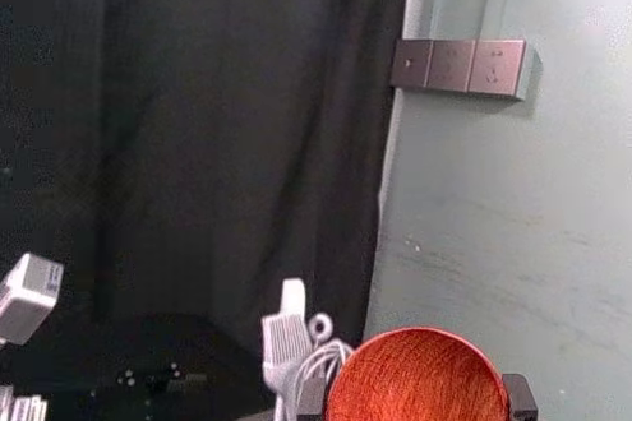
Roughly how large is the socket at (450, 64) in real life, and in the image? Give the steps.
Physical size ≈ 8.3 cm
Edges: (446, 90), (455, 41)
Size in the image = sqrt((455 - 446)^2 + (90 - 41)^2) = 50 px
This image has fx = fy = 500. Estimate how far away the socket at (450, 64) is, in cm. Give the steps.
Distance from the camera = focal length * physical size / size in the image = 500 * 8.3 / 50 = 83.0 cm
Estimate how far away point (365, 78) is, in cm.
93.0
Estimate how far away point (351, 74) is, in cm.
92.1
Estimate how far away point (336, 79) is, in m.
0.915
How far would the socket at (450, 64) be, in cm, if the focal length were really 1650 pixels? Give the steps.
Distance from the camera = focal length * physical size / size in the image = 1650 * 8.3 / 50 = 273.9 cm
